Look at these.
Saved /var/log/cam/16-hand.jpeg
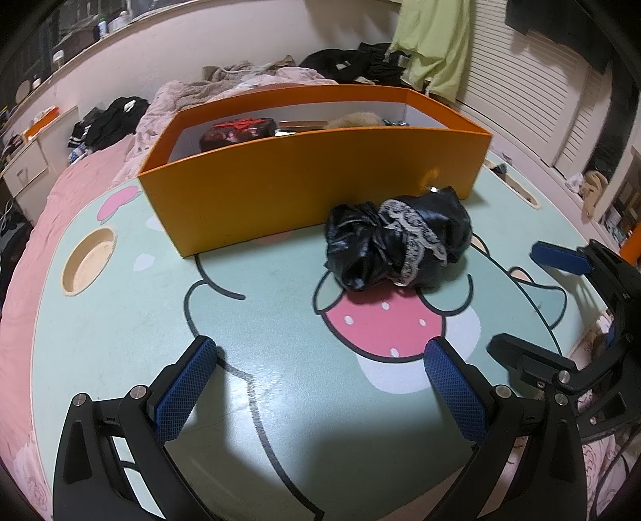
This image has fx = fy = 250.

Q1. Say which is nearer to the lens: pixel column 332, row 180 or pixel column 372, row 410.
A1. pixel column 372, row 410

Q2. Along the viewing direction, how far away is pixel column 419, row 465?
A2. roughly 0.075 meters

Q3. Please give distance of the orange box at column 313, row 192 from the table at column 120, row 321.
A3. roughly 0.144 meters

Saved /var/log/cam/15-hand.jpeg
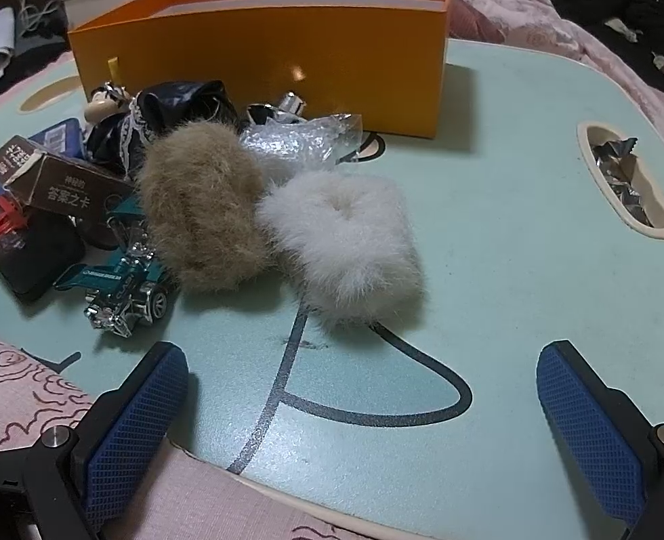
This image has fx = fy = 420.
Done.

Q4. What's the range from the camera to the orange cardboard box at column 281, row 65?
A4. roughly 0.186 meters

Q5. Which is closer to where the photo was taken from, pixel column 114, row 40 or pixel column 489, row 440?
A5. pixel column 489, row 440

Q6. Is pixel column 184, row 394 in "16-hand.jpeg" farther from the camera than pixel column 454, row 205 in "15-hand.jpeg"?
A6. no

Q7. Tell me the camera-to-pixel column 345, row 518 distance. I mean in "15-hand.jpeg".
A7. roughly 0.088 meters

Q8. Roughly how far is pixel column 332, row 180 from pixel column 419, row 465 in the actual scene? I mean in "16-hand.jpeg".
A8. roughly 0.152 meters

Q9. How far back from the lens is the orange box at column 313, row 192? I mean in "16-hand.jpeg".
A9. roughly 0.136 meters

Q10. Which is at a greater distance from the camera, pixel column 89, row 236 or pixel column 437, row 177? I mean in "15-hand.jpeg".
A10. pixel column 437, row 177

